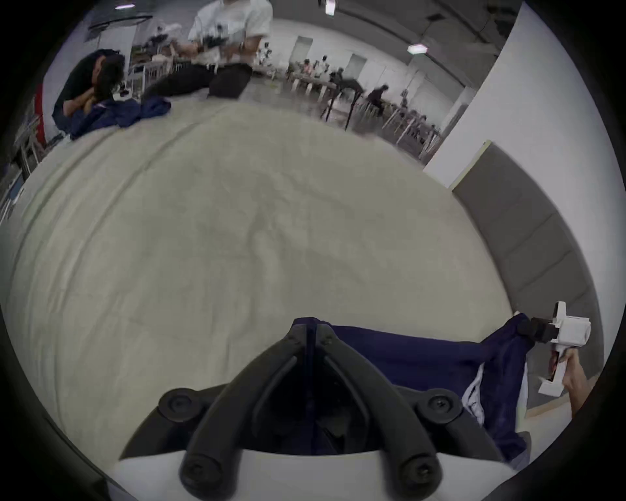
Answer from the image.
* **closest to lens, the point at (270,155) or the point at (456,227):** The point at (270,155).
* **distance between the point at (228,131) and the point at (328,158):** 10.0 in.
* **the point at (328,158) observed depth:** 16.5 in.
